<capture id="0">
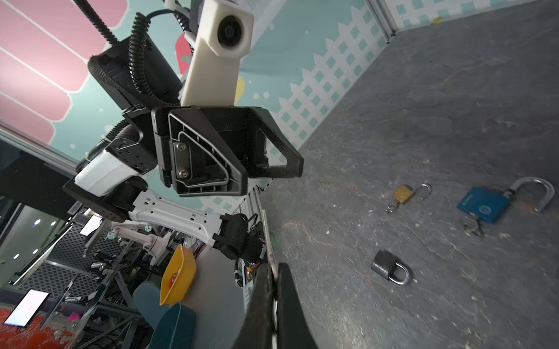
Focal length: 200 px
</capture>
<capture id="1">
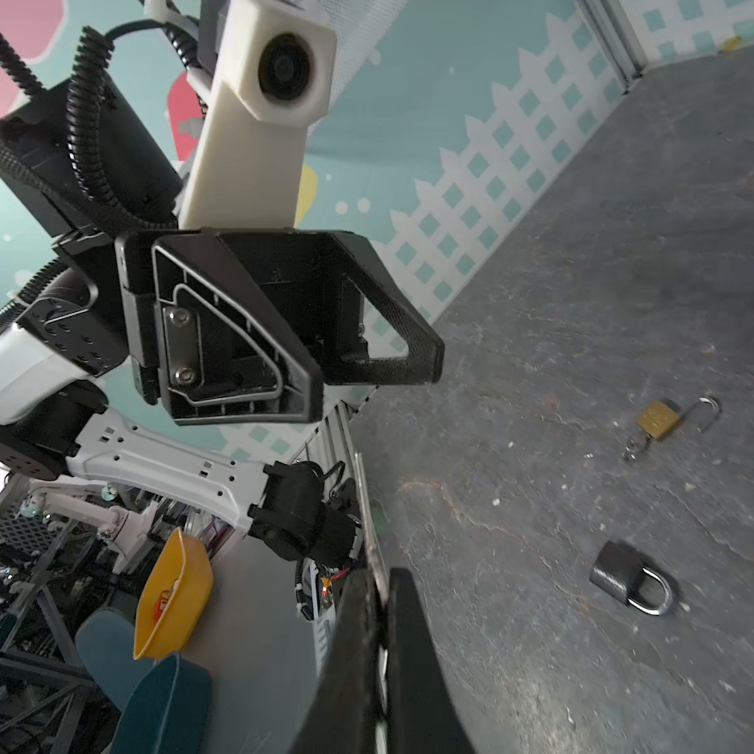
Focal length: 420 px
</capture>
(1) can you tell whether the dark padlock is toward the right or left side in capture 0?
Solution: Right
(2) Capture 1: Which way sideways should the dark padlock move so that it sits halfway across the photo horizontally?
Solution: Left
